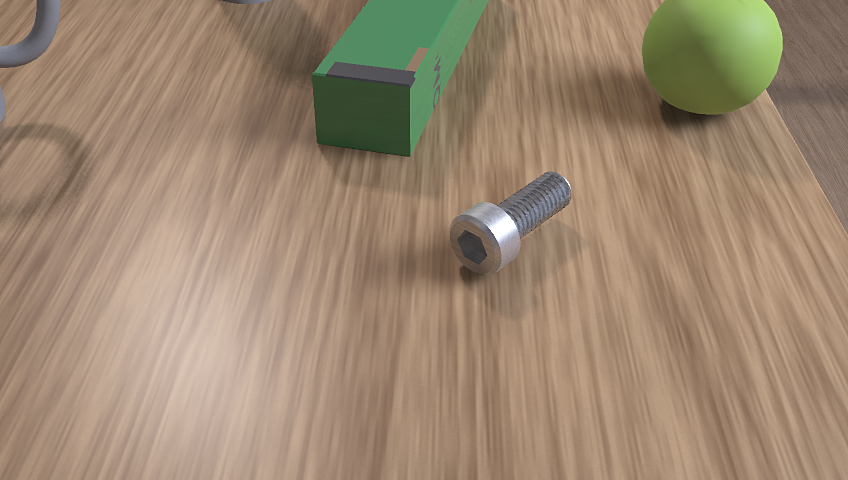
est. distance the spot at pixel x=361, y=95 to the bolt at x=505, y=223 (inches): 4
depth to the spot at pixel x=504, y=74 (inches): 18
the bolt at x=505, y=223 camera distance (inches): 13
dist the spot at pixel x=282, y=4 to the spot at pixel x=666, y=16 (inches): 9
